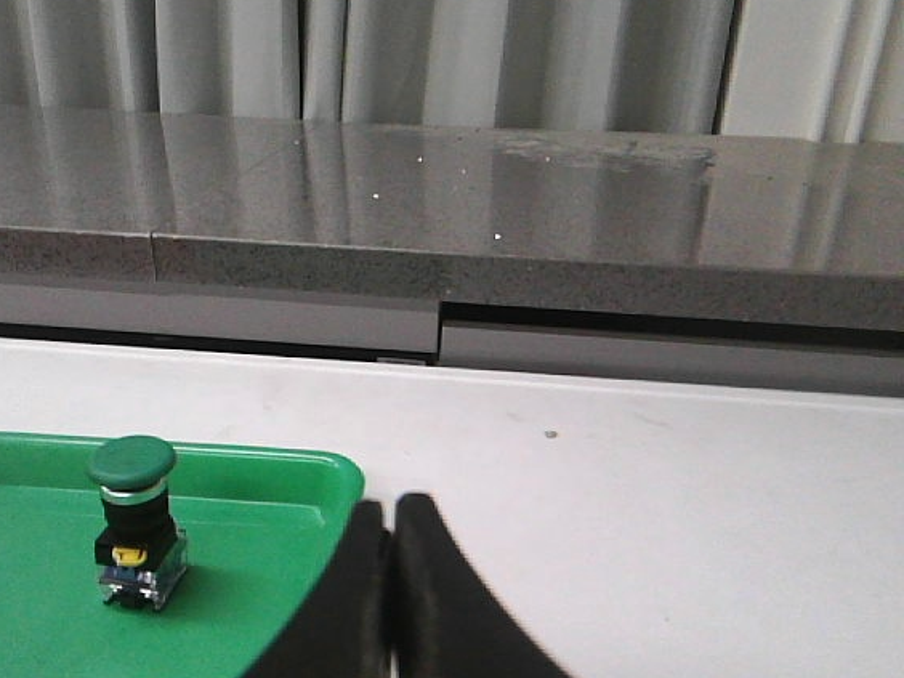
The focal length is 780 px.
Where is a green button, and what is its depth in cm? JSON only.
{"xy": [129, 464], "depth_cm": 35.5}
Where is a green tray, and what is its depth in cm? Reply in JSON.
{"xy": [4, 649], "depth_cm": 35.8}
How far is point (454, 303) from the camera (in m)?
0.62
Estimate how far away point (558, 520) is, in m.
0.45
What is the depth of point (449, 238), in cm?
62.7
